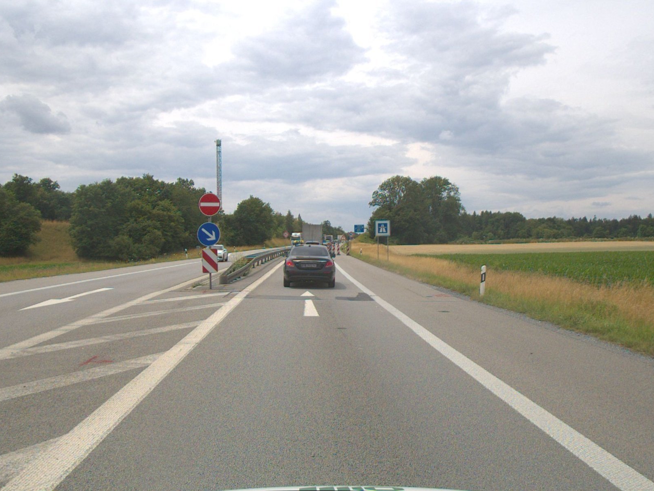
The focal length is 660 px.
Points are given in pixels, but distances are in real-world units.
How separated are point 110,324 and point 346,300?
782cm

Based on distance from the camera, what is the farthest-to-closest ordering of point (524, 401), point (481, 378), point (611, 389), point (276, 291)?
1. point (276, 291)
2. point (481, 378)
3. point (611, 389)
4. point (524, 401)

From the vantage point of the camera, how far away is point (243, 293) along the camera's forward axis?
20181 millimetres

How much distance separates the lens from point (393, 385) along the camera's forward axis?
7232 mm

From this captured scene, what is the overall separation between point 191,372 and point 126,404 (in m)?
1.62

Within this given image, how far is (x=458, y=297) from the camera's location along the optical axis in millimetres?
20692

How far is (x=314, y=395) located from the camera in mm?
6725

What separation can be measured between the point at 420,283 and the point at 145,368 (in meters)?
20.4

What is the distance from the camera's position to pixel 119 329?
37.7 ft

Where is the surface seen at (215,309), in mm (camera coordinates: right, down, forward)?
(-2589, 1419, 15290)

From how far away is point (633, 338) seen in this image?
10609 millimetres

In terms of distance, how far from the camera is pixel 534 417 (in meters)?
6.04

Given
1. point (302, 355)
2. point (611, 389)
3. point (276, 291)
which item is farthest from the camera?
point (276, 291)

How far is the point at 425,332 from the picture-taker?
39.1ft

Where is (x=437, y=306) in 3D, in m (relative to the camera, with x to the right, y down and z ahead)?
(2.85, 1.50, 17.20)

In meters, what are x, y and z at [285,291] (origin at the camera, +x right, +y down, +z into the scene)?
(-1.35, 1.42, 21.57)

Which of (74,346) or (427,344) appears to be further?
(427,344)

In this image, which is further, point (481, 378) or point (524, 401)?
point (481, 378)

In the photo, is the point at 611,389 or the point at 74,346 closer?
the point at 611,389

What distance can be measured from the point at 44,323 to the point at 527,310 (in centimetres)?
1075

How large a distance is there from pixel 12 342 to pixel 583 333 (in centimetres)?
992

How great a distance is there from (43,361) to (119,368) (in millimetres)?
1124

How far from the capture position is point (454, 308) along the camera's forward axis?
54.4 ft
